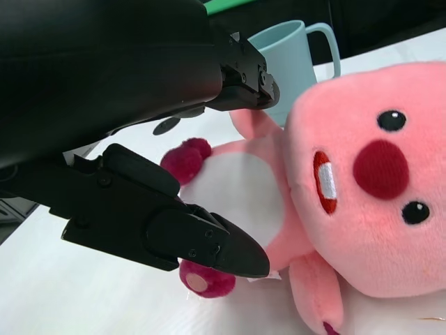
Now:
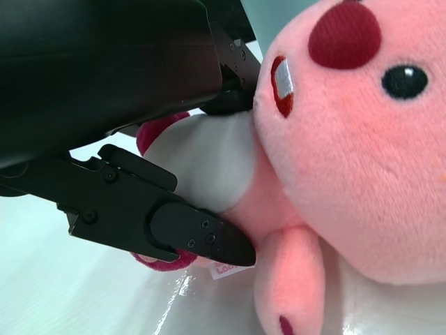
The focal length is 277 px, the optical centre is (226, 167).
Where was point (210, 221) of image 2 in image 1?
on the gripper
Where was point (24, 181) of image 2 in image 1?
on the gripper
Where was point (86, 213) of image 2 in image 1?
on the gripper
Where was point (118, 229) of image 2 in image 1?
on the gripper
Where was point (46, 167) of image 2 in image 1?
on the gripper
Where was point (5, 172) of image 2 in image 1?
on the gripper
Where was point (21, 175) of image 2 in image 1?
on the gripper
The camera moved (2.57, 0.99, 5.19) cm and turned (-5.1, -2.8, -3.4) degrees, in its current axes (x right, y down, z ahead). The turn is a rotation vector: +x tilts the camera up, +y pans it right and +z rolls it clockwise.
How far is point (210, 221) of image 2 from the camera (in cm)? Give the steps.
Match in image 1: it moves with the camera, so can't triangulate
Estimated depth ≈ 10.1 cm
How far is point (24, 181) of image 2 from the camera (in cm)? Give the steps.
Match in image 1: it moves with the camera, so can't triangulate
Estimated depth ≈ 6.5 cm
